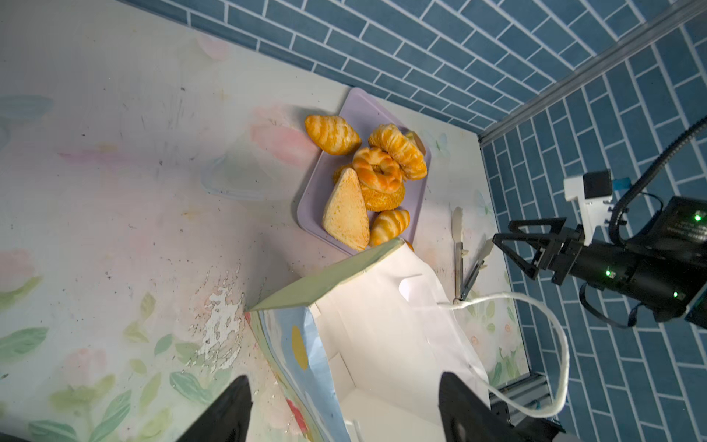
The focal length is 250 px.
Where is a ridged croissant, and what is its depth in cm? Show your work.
Position in the image: (332, 134)
Opposite edges: (318, 146), (345, 120)
Apparent size = √((345 − 318)² + (146 − 120)²) = 37 px
True size ≈ 7.2 cm
Distance from the camera = focal length × true size ÷ apparent size = 250 × 7.2 ÷ 37 = 48.6 cm
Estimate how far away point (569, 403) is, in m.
0.685
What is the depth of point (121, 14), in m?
0.404
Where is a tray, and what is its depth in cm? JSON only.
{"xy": [364, 114], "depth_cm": 60.5}
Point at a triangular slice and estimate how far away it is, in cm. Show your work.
Position in the image: (344, 221)
Opposite edges: (323, 215), (365, 207)
Apparent size = √((365 − 323)² + (215 − 207)²) = 43 px
True size ≈ 8.4 cm
Distance from the camera = focal length × true size ÷ apparent size = 250 × 8.4 ÷ 43 = 48.8 cm
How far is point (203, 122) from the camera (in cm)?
42.5
